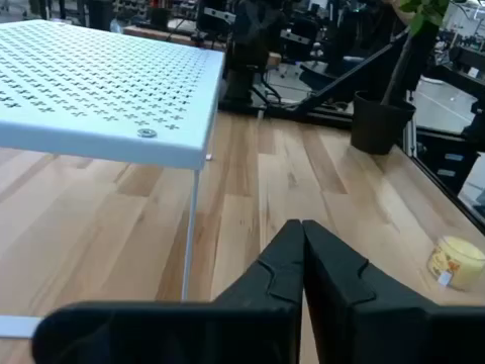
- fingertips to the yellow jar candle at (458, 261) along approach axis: 19.3 cm.
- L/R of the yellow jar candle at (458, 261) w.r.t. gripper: Right.
